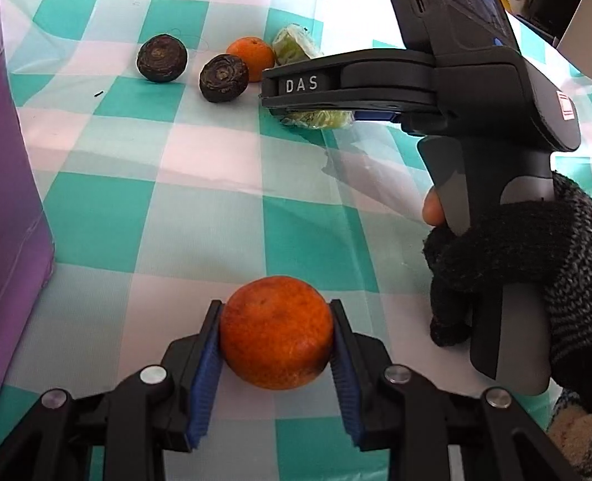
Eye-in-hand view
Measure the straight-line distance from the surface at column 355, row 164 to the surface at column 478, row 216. 114 millimetres or so.
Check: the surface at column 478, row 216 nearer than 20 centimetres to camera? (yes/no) yes
